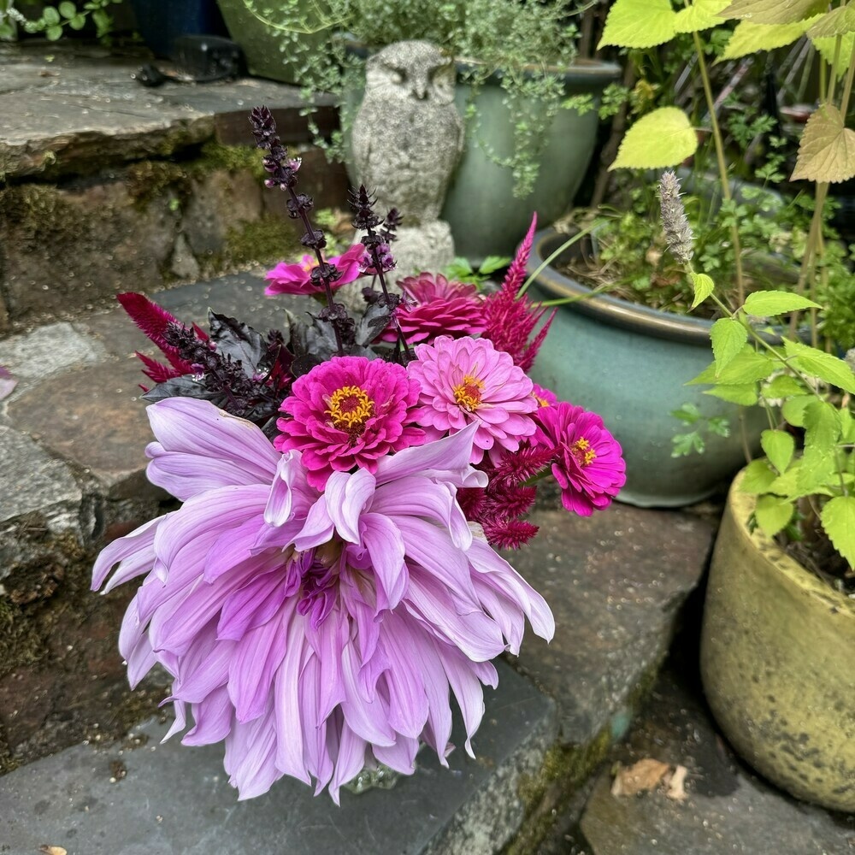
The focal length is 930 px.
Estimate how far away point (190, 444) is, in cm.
55.7
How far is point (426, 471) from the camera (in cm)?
54.7
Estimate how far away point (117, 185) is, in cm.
94.8
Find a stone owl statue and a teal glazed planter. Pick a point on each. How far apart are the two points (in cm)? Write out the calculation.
Stone owl statue: pixel (409, 130), depth ≈ 106.3 cm
Teal glazed planter: pixel (639, 385), depth ≈ 98.1 cm
Difference in the image plane ≈ 38.5 cm
Depth difference = 106.3 - 98.1 = 8.2 cm
Total distance = sqrt(difference in the image plane^2 + depth difference^2) = sqrt(38.5^2 + 8.2^2) = 39.4 cm
